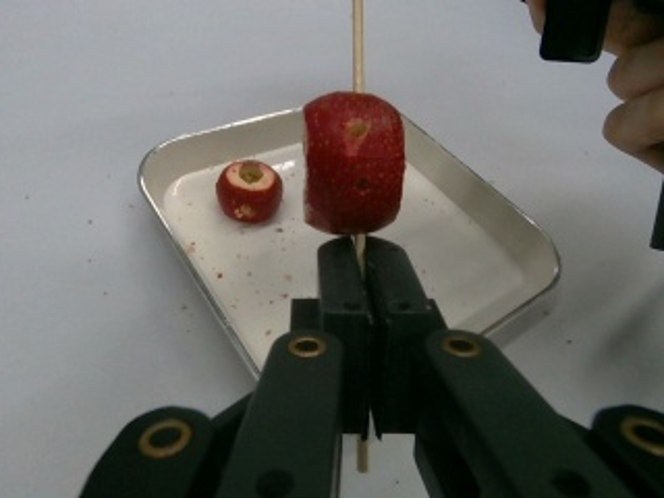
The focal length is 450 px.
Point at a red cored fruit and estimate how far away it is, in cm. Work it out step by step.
Pixel: (247, 183)
Opposite edges: (216, 191), (281, 191)
Apparent size = 281 - 216 = 65 px
Real size ≈ 2.8 cm
Depth = focal length · real size / apparent size = 450 · 2.8 / 65 = 19.4 cm
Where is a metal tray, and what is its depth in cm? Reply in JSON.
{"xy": [484, 256], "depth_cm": 21.3}
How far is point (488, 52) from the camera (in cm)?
38.9
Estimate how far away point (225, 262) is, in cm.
18.6
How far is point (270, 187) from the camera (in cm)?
19.5
